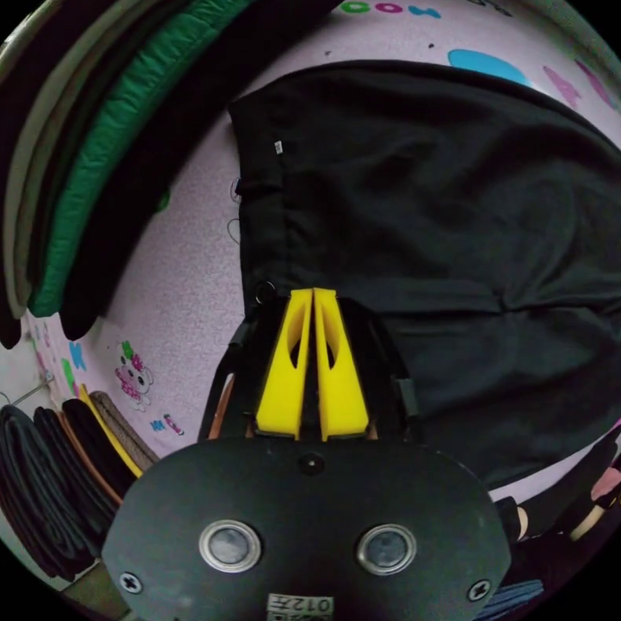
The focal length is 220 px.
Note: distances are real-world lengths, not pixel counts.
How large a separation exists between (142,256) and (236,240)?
0.13 metres

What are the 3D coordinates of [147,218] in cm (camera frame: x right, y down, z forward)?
(-17.7, -9.7, 18.5)

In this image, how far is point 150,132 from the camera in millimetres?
117

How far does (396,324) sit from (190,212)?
0.672 feet

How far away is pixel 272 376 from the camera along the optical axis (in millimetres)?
77

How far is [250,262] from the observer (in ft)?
0.57

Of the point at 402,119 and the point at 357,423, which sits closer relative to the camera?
the point at 357,423

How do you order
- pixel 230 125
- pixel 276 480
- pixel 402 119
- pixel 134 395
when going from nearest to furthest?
pixel 276 480 < pixel 402 119 < pixel 230 125 < pixel 134 395

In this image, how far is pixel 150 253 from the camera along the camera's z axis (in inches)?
7.62

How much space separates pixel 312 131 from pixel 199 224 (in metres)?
0.13

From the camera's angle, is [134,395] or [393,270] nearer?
[393,270]

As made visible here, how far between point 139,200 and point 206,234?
0.294ft

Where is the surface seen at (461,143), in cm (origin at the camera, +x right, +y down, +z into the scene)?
(12.3, -13.0, 11.9)

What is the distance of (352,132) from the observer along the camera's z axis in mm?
139

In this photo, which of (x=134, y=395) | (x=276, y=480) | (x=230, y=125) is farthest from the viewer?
(x=134, y=395)

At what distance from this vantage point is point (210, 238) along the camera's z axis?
17.4 cm

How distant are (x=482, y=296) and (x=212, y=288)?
223 millimetres

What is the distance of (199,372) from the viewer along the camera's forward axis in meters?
0.20

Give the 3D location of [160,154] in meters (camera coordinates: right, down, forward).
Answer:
(-0.139, -0.143, 0.141)

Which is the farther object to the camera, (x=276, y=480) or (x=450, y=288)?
(x=450, y=288)

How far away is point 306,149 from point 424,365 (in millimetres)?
196

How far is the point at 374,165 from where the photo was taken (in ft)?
0.46

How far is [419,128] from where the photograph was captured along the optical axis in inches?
4.77
